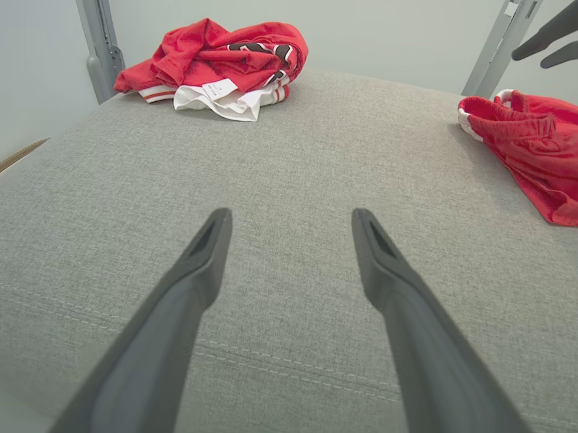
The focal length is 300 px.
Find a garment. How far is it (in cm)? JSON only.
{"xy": [256, 55], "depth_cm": 31.9}
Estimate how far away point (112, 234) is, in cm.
22.1
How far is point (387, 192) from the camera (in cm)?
26.6
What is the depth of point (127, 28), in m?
0.832
